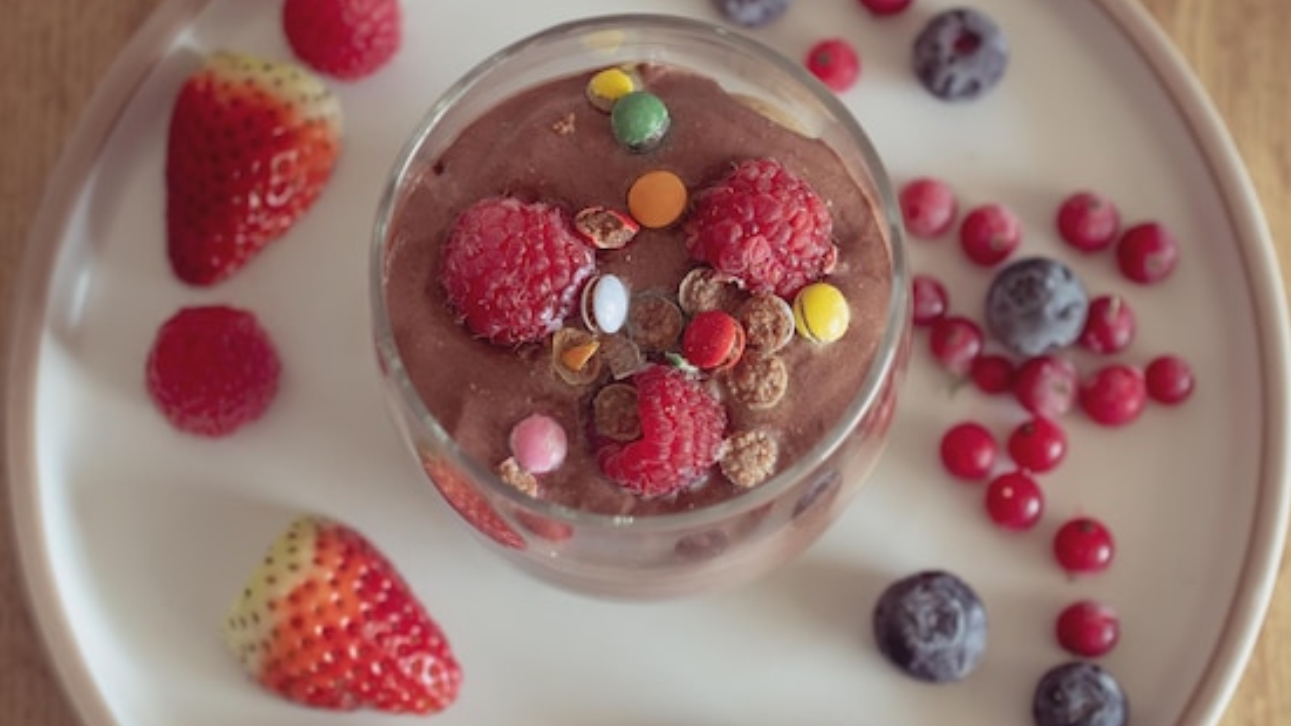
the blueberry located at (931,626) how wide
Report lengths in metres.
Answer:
Around 0.017 metres.
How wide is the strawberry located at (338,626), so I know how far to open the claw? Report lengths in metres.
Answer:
Around 0.025 metres.
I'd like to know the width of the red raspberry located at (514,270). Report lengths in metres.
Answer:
Around 0.020 metres.
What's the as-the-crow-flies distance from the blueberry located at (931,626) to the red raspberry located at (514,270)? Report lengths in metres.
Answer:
Around 0.084 metres.
